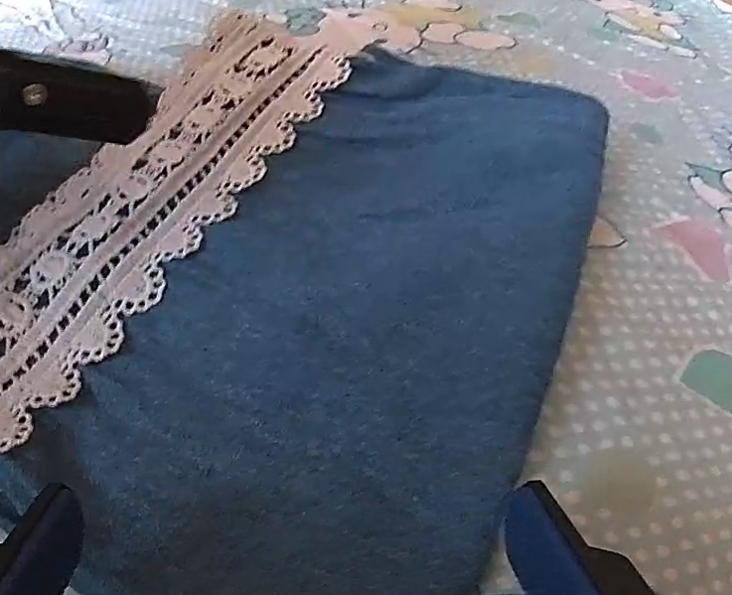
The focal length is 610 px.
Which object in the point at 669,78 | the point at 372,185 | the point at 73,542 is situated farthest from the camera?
the point at 669,78

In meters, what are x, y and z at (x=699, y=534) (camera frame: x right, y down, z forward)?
(0.089, 0.059, 0.135)

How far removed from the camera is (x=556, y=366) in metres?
0.169

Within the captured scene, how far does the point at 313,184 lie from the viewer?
202 millimetres

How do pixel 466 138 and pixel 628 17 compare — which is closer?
pixel 466 138

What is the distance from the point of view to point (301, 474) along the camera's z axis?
13.9cm

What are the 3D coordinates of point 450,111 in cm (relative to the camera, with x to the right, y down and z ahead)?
(3.3, -7.0, 22.2)

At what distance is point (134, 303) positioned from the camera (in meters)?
0.165

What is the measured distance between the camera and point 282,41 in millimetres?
236

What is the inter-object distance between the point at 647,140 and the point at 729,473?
16.7 cm

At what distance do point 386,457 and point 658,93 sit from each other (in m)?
0.260

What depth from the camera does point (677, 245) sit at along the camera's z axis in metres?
0.209

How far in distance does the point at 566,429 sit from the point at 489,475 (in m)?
0.029

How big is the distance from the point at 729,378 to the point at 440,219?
10.8cm

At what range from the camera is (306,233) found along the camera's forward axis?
7.46 inches

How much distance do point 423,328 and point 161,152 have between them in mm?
108

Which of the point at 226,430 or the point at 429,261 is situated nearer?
the point at 226,430

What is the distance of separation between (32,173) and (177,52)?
5.41 inches

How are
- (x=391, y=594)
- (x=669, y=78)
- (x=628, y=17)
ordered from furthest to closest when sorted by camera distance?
(x=628, y=17) > (x=669, y=78) > (x=391, y=594)

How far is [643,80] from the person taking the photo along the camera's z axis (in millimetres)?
299

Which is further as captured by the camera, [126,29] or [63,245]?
[126,29]

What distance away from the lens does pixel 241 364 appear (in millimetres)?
158

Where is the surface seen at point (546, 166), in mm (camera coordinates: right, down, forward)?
(65, -47, 211)
